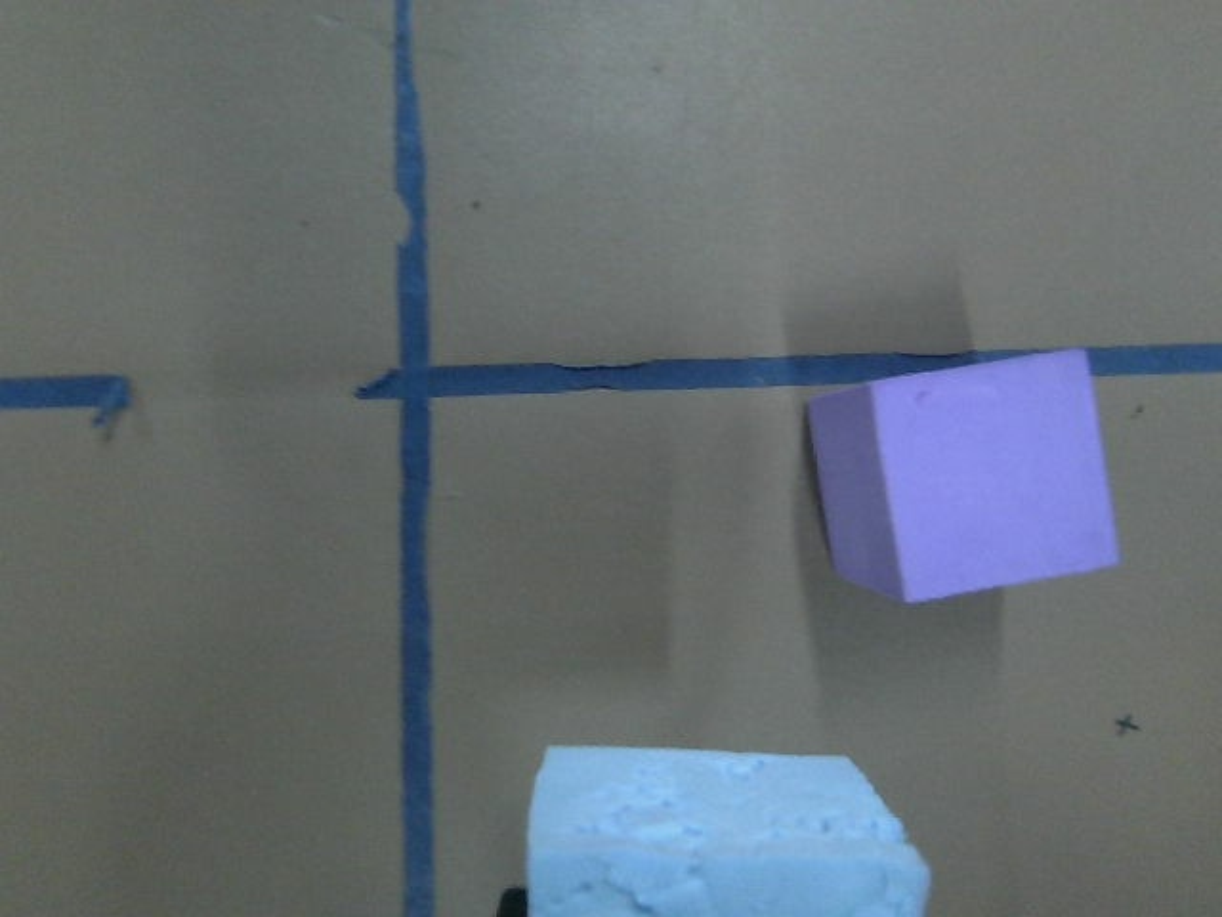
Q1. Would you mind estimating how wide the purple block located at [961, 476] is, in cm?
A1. 8.1 cm

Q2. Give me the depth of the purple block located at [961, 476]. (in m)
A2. 0.234 m

